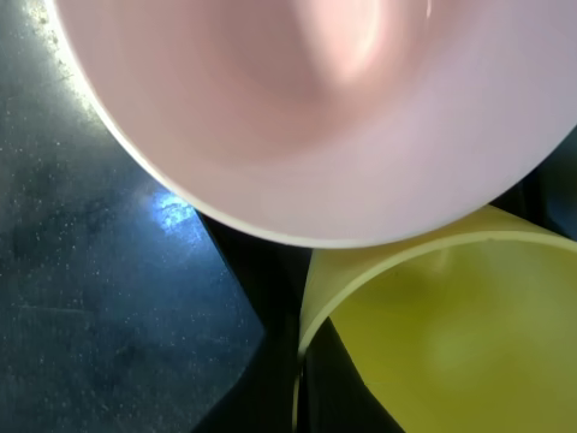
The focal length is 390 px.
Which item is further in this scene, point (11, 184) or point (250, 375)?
point (11, 184)

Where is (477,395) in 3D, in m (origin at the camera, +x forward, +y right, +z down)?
(0.115, 0.056, 0.052)

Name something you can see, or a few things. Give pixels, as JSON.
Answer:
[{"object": "pink cup", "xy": [349, 110]}]

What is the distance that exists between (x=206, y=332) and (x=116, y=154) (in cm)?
8.4

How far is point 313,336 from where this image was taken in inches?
3.29

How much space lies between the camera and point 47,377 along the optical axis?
0.173 metres

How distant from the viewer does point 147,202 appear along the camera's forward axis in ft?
0.481

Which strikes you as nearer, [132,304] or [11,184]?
[11,184]

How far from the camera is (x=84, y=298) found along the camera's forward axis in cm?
15.9

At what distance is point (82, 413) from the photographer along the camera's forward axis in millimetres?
183

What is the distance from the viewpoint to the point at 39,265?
0.152 meters

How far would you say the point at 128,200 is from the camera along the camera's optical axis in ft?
0.477

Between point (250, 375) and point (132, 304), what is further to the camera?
point (132, 304)

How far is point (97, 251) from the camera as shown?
152mm

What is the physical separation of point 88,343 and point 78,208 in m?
0.064

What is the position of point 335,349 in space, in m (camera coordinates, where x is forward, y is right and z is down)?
(0.080, 0.010, 0.027)

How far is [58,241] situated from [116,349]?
5.5 cm
